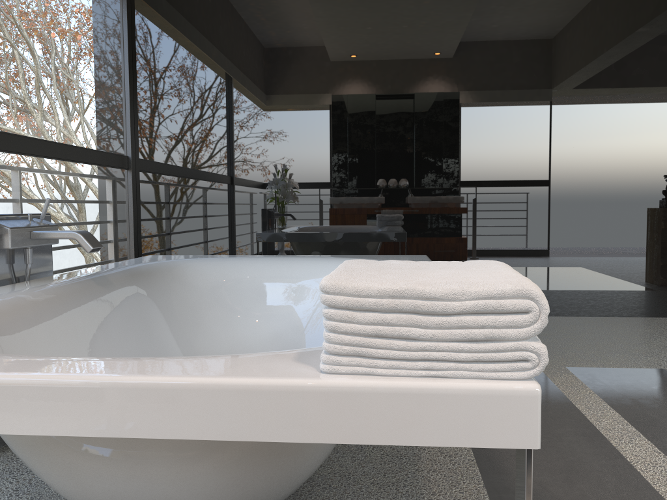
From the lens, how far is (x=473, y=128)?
12.3 feet

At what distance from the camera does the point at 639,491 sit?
1.47m

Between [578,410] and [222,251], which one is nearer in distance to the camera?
[578,410]

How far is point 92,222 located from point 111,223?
513mm

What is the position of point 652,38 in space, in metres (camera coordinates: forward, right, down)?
(3.62, 2.00, -1.29)

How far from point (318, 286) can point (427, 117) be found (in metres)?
1.76

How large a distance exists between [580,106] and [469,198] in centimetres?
90

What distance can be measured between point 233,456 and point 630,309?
11.2 ft

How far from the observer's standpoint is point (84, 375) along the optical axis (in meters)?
0.79

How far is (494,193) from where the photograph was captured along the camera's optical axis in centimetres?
377

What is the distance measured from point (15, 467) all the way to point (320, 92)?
112 inches

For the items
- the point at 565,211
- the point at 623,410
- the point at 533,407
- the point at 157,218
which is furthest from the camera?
the point at 157,218

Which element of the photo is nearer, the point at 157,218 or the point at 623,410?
the point at 623,410

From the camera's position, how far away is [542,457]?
1676 mm

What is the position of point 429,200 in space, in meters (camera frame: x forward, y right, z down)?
(3.81, 0.63, -0.29)

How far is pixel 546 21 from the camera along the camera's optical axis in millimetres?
3671

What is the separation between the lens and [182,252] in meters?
3.97

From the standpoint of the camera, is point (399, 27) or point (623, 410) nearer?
point (623, 410)

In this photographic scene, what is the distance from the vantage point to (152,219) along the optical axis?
398 cm

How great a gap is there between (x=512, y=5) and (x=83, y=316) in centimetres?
322

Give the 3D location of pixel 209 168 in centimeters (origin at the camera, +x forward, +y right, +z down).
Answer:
(392, -84, -51)

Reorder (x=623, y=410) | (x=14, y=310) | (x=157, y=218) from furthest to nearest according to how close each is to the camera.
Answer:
(x=157, y=218), (x=623, y=410), (x=14, y=310)

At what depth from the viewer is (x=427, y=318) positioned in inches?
29.9
